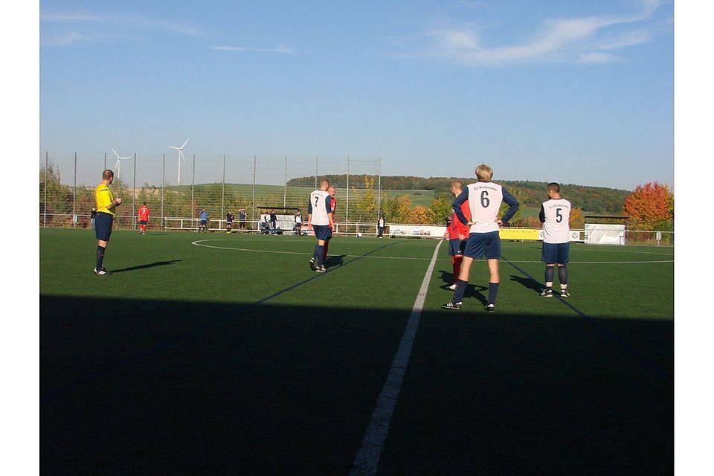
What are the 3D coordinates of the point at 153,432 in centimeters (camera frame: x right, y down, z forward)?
(-119, 114, 412)

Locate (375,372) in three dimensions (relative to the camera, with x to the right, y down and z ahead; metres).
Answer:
(0.16, 1.10, 5.74)

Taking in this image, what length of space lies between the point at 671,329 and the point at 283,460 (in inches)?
251

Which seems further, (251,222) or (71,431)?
(251,222)

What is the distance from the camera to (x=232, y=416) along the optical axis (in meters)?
4.45

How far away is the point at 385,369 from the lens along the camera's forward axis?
5883 mm

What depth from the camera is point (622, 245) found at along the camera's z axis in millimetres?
44938

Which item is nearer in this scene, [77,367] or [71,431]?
[71,431]

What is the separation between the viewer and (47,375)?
545 centimetres

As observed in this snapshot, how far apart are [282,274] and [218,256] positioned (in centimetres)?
607

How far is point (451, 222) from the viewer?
1360 centimetres

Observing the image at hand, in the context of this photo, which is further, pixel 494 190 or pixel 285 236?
pixel 285 236

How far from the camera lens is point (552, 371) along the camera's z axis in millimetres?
6004

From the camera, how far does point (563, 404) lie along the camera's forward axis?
16.1 feet

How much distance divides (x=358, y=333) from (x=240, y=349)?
58.9 inches

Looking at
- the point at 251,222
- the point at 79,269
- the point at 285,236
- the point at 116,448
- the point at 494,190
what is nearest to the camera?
the point at 116,448

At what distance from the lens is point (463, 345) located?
7078 millimetres

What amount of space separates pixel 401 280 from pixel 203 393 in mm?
9336

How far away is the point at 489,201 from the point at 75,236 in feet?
92.5

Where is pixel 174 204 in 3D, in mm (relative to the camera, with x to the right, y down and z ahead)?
(-14561, -2639, 55969)

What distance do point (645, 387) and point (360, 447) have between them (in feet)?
9.11

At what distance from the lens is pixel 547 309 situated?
10195 millimetres

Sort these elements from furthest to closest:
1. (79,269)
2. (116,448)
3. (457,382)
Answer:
(79,269)
(457,382)
(116,448)
